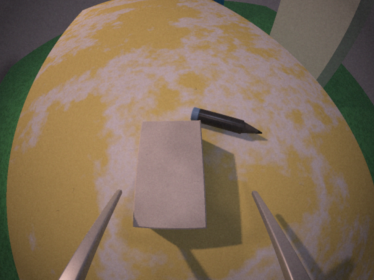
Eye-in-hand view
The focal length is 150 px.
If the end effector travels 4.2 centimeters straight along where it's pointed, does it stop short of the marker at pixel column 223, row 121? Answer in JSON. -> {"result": true}
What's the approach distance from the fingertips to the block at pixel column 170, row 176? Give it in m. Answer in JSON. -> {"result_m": 0.01}
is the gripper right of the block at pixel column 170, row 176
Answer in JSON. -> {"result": true}
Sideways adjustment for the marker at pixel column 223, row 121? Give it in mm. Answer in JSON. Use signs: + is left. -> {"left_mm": -39}
